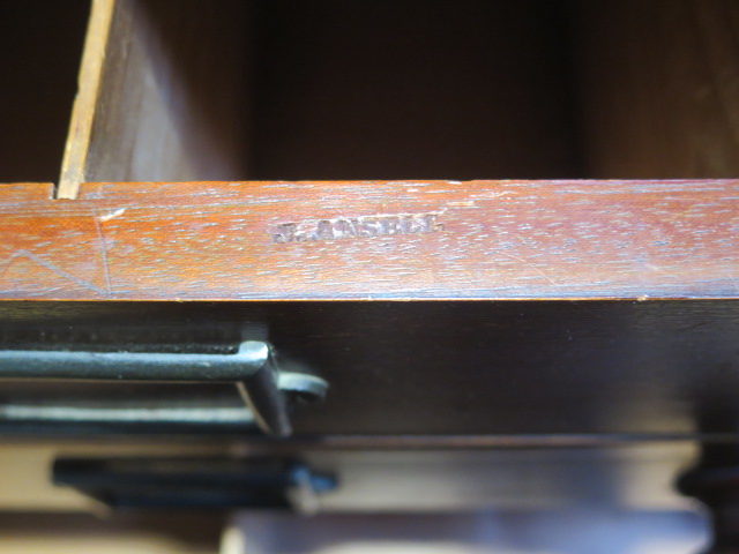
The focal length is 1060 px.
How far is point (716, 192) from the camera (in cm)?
18.2
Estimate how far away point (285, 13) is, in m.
0.385
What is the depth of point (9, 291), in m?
0.175
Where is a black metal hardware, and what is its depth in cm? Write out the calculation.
Pixel: (194, 481)
Edges: (53, 477), (335, 486)
Size in pixels = sqrt((335 - 53)**2 + (486 - 477)**2) = 282 px
Real size ~ 8.5 cm
Distance from the camera = focal length * real size / size in pixels = 1060 * 8.5 / 282 = 32.0 cm
